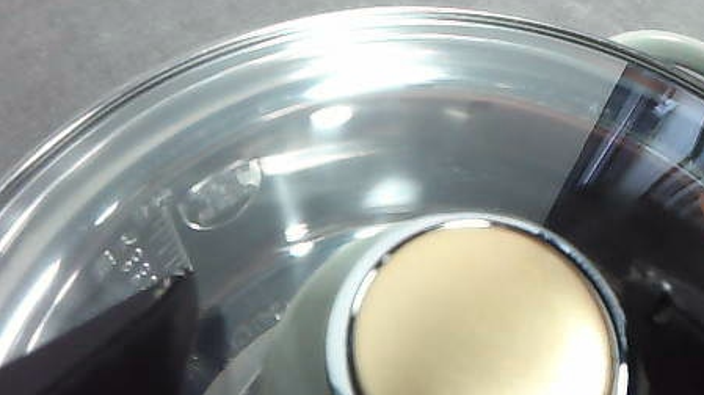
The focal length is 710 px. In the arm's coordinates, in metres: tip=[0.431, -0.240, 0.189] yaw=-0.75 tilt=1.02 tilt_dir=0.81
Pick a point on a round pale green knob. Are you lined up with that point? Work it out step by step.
Round pale green knob: at (481, 353)
Spot straight below the gripper: (411, 289)
Error right in the image ≈ 0.010 m
Error up in the image ≈ -0.019 m
Image right, in the arm's axes = (cos(yaw), sin(yaw)) = (cos(-0.75), sin(-0.75)) = (0.732, -0.682)
Image up, in the arm's axes = (-sin(yaw), cos(yaw)) = (0.682, 0.732)
Move = error right × image right + error up × image up = 0.010 × (0.732, -0.682) + (-0.019) × (0.682, 0.732) = (-0.006, -0.021) m
Goal = tip + move = (0.431, -0.240) + (-0.006, -0.021) = (0.425, -0.261) m
Length of the move = √((-0.006)² + (-0.021)²) = 0.022 m
Lined up (within 0.02 m)? 0.022 ≥ 0.02, so no
